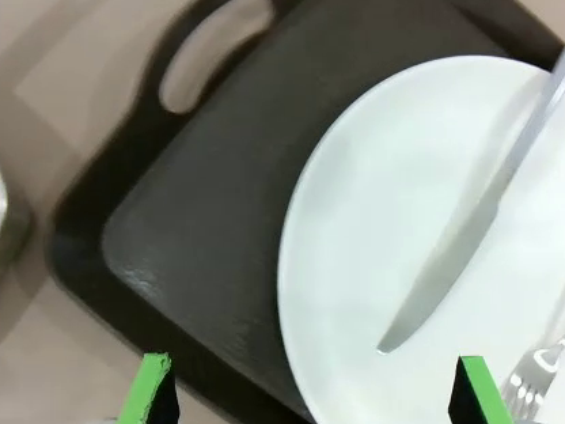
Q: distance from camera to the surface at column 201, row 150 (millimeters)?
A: 256 millimeters
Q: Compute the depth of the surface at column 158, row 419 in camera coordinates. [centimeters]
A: 11.0 centimeters
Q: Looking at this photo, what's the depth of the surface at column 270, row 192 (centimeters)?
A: 25.6 centimeters
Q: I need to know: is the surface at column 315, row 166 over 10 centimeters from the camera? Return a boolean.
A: True
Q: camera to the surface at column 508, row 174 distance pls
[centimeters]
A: 26.1 centimeters
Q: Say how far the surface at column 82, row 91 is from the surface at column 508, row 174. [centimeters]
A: 24.5 centimeters
